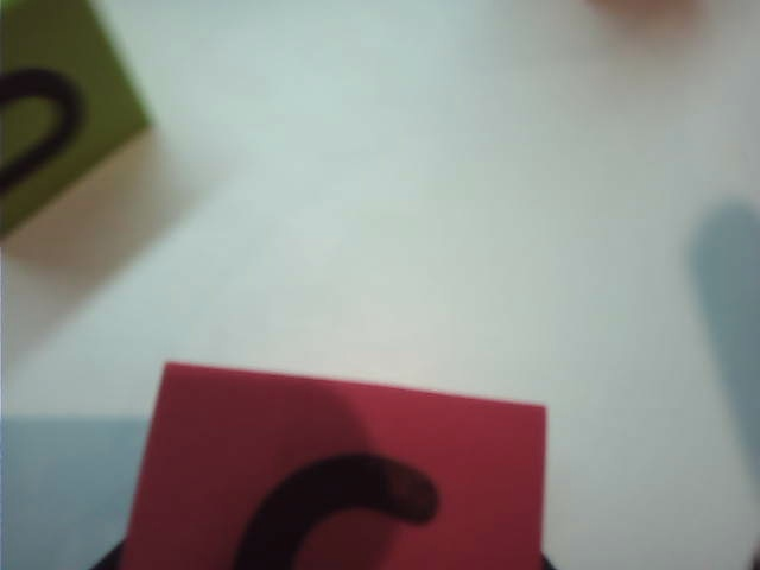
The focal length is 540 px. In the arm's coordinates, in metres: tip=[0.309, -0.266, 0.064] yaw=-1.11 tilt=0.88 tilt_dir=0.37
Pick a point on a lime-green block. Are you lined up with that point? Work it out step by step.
Lime-green block: pixel (69, 101)
Where the gripper would land if it went straight down: (337, 502)
Gap right in the image ≈ -0.061 m
Gap up in the image ≈ 0.079 m
Image right, in the arm's axes = (cos(yaw), sin(yaw)) = (cos(-1.11), sin(-1.11)) = (0.445, -0.896)
Image up, in the arm's axes = (-sin(yaw), cos(yaw)) = (0.896, 0.445)
Move = gap right · image right + gap up · image up = -0.061 · (0.445, -0.896) + 0.079 · (0.896, 0.445) = (0.044, 0.090) m
New position = tip + move = (0.309, -0.266) + (0.044, 0.090) = (0.353, -0.176) m
Distance to move = √(0.044² + 0.090²) = 0.100 m
Lined up (within 0.02 m)? 0.100 ≥ 0.02, so no
